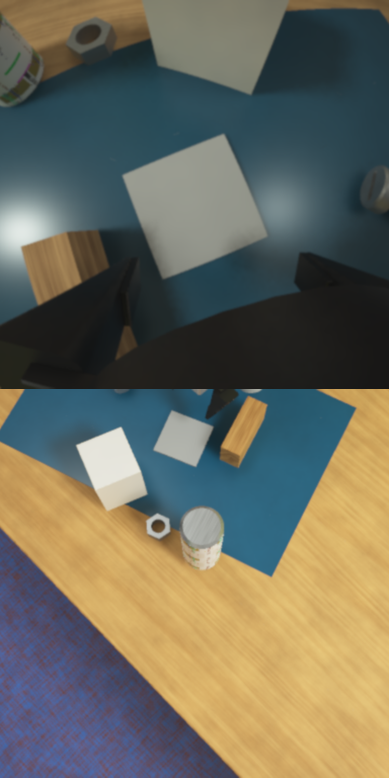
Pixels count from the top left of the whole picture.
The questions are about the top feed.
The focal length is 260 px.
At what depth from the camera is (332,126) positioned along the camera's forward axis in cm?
16.4

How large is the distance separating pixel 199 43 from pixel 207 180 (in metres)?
0.080

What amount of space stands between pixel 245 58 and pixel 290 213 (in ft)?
0.314

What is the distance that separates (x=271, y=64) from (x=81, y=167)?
15.2cm

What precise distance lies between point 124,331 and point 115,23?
226mm

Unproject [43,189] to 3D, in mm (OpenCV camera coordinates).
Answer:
(-103, -3, 158)

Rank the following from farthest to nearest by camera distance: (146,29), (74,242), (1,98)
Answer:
1. (146,29)
2. (1,98)
3. (74,242)

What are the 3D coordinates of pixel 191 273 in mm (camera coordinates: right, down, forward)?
(-1, 48, 154)

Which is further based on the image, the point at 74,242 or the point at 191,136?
the point at 191,136

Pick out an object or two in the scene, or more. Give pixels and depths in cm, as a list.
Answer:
- tile (195, 207): 15.5 cm
- bolt (385, 193): 13.0 cm
- box (215, 37): 11.9 cm
- nut (89, 33): 16.4 cm

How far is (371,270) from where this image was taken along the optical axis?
0.154 m

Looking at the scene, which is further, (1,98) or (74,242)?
(1,98)

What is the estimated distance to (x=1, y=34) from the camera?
0.108 m

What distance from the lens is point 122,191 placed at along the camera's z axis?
0.159 m

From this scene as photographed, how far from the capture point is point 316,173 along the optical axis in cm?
16.0

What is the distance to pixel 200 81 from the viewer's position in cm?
16.7

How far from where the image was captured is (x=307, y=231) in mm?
156

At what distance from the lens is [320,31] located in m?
0.173
